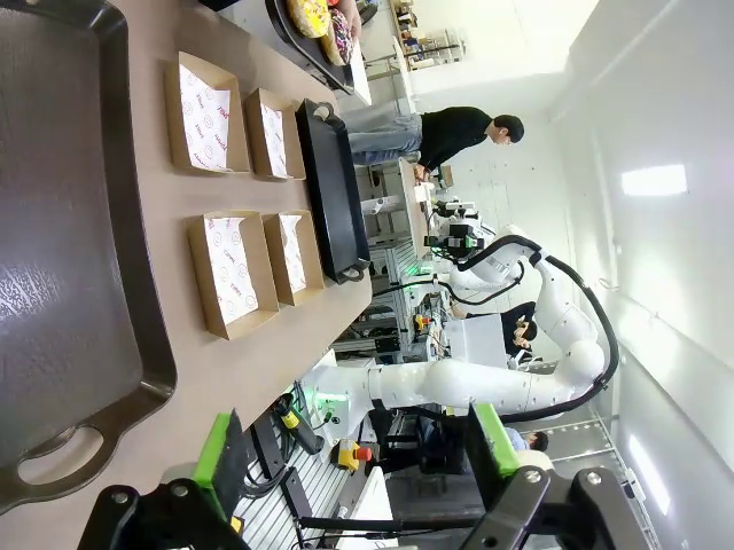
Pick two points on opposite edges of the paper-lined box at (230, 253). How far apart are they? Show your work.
Real size: about 15.6 cm
Opposite edges: (222, 211), (245, 333)
Size in the image = sqrt((245 - 222)^2 + (333 - 211)^2) = 124 px
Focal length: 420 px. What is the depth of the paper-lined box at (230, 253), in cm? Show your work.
Depth = focal length * real size / size in the image = 420 * 15.6 / 124 = 52.8 cm
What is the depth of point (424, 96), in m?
4.197
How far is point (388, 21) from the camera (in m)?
3.534
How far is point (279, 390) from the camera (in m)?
0.586
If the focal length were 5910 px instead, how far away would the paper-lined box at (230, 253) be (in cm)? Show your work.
Depth = focal length * real size / size in the image = 5910 * 15.6 / 124 = 743.5 cm
